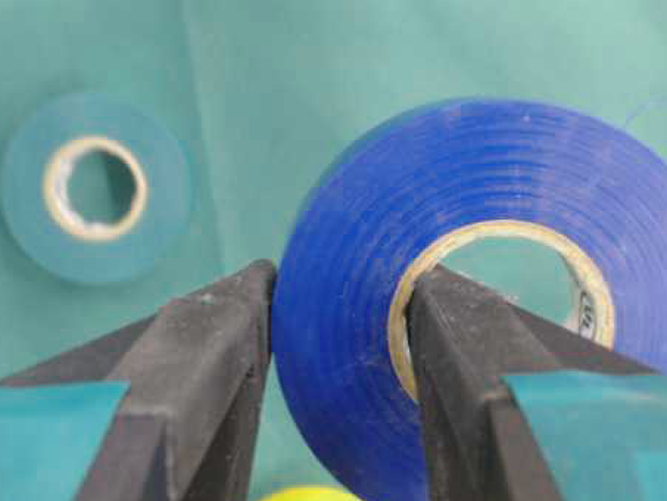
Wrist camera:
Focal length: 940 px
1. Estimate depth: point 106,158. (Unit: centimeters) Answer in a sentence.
The camera sees point 106,158 at a depth of 36.7 cm.
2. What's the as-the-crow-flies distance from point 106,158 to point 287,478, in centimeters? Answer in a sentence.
The vector from point 106,158 to point 287,478 has a length of 15.0 cm.
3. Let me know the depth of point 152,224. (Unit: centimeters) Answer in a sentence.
From the lens, point 152,224 is about 36.2 cm away.
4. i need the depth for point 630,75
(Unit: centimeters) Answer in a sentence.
The camera is separated from point 630,75 by 37.9 cm.
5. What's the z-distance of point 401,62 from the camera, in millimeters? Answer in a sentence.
Point 401,62 is at a depth of 376 mm.
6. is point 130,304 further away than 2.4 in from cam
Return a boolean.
true
